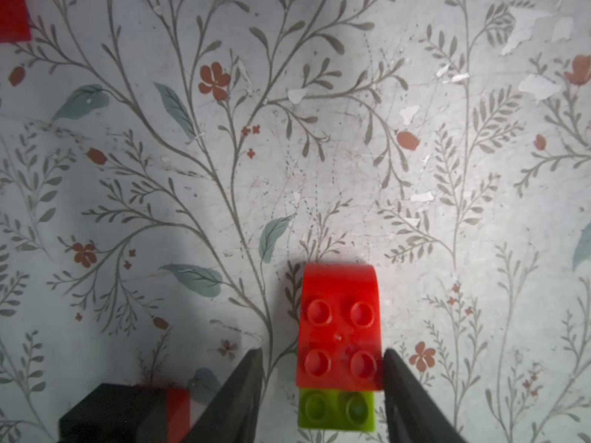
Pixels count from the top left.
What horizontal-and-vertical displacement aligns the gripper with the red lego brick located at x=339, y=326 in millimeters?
8 mm to the right, 11 mm up

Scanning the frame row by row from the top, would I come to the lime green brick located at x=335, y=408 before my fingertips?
no

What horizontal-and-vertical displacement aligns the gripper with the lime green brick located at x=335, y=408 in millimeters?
6 mm to the right, 14 mm down

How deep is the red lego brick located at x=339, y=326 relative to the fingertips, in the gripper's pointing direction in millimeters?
5 mm

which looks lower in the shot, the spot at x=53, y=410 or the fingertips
the spot at x=53, y=410

